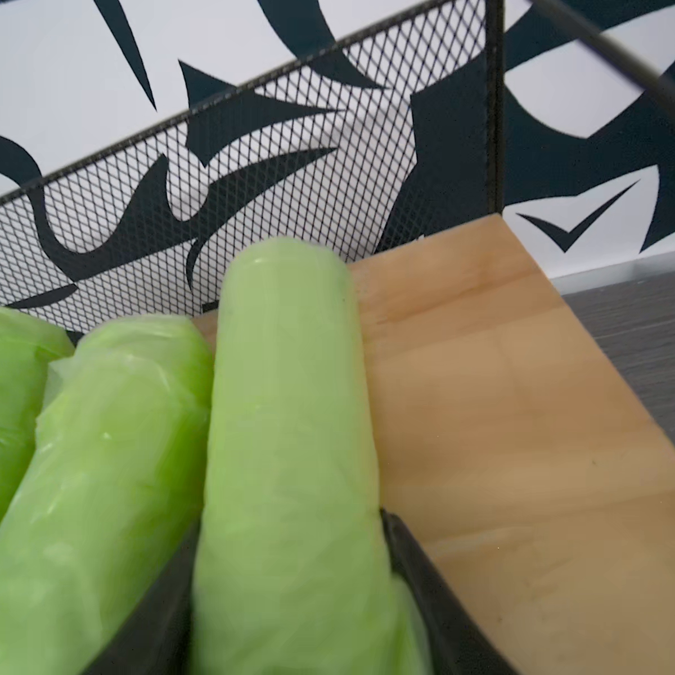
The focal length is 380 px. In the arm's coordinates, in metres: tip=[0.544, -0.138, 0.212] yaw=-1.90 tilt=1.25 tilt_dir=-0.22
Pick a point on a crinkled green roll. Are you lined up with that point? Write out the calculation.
Crinkled green roll: pixel (105, 507)
Spot straight below the gripper: (312, 560)
Offset right in the image ≈ -0.039 m
Offset up in the image ≈ 0.004 m
Image right, in the arm's axes = (cos(yaw), sin(yaw)) = (cos(-1.90), sin(-1.90)) = (-0.323, -0.946)
Image up, in the arm's axes = (-sin(yaw), cos(yaw)) = (0.946, -0.323)
Move = offset right · image right + offset up · image up = -0.039 · (-0.323, -0.946) + 0.004 · (0.946, -0.323) = (0.016, 0.036) m
Target = tip + move = (0.544, -0.138) + (0.016, 0.036) = (0.560, -0.102) m
Distance to move = √(0.016² + 0.036²) = 0.039 m
Lined up (within 0.02 m)? 0.039 ≥ 0.02, so no
